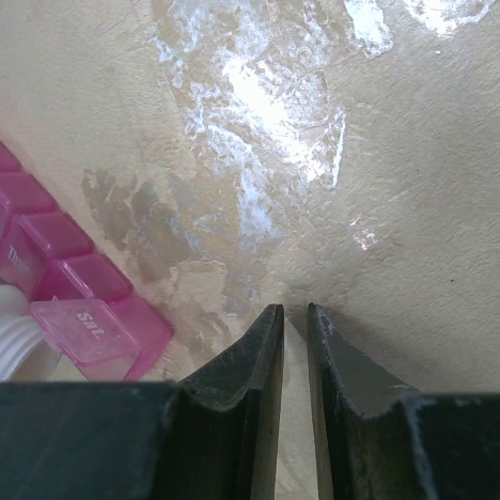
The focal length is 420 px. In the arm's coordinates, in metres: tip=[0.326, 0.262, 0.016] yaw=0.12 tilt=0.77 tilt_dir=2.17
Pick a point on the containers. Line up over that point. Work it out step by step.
Containers: at (44, 252)
Going straight down, the gripper lands at: (300, 308)
Offset right in the image ~ -0.107 m
Offset up in the image ~ 0.017 m
Image right, in the arm's axes = (cos(yaw), sin(yaw)) = (cos(0.12), sin(0.12)) = (0.993, 0.120)
Image up, in the arm's axes = (-sin(yaw), cos(yaw)) = (-0.120, 0.993)
Move = offset right * image right + offset up * image up = -0.107 * (0.993, 0.120) + 0.017 * (-0.120, 0.993) = (-0.108, 0.004) m
Goal = tip + move = (0.326, 0.262) + (-0.108, 0.004) = (0.218, 0.266) m
Length of the move = sqrt((-0.108)**2 + 0.004**2) = 0.108 m
Lined up already (within 0.02 m)? 0.108 >= 0.02, so no
